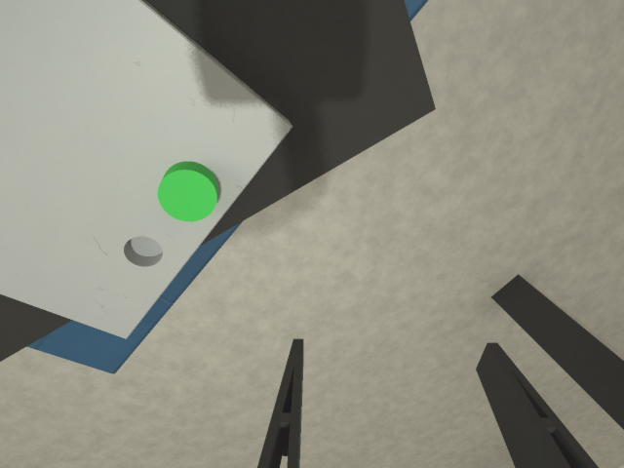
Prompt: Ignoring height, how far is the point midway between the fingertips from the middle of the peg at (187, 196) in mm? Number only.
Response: 86

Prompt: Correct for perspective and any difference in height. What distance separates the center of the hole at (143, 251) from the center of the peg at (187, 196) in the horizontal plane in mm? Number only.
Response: 33

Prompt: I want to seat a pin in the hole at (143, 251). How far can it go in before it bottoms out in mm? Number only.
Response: 7

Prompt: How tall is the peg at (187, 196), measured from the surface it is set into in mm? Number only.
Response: 9

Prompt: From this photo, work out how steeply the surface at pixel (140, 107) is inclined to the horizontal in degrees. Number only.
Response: 0

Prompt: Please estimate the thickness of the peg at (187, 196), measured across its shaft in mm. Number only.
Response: 19

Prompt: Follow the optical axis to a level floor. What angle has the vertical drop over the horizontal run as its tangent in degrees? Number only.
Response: 58

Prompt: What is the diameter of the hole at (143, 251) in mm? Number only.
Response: 14

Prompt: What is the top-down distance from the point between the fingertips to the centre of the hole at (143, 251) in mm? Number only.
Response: 93

